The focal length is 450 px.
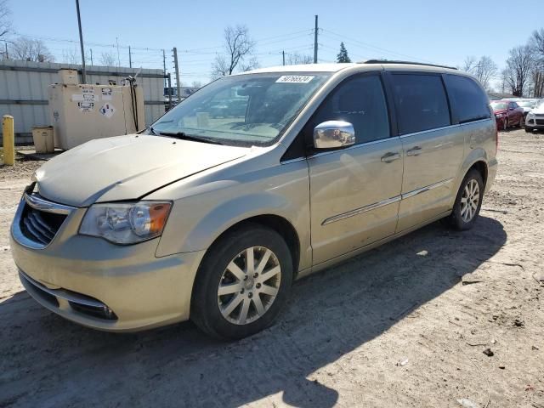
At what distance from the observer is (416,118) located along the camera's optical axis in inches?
167

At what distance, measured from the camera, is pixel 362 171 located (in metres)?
3.57

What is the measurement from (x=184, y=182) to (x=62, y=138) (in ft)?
34.6

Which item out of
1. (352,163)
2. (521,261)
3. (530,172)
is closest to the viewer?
(352,163)

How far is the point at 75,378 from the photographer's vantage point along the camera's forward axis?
2.63 meters

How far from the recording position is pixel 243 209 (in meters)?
2.78

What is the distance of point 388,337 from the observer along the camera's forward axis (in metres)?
3.10

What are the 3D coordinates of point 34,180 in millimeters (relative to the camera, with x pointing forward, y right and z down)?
(3238, -1702, -168)

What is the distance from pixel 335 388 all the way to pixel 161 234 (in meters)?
1.31

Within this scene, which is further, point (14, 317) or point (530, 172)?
point (530, 172)

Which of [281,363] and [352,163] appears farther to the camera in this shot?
[352,163]

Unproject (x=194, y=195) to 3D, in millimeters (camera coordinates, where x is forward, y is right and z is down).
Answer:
(2596, -447, -46)

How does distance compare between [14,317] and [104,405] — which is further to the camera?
[14,317]

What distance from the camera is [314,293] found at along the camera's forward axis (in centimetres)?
375

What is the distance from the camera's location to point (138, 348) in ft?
9.66

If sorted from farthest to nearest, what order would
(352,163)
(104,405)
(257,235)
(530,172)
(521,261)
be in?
(530,172)
(521,261)
(352,163)
(257,235)
(104,405)

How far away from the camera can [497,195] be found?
733 centimetres

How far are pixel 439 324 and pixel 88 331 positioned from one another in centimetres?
249

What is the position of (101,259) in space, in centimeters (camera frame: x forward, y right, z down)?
(243, -91, 30)

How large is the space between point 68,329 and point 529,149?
1466 cm

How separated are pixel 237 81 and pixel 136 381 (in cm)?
264

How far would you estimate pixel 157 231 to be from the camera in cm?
250

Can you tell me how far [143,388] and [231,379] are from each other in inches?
19.6
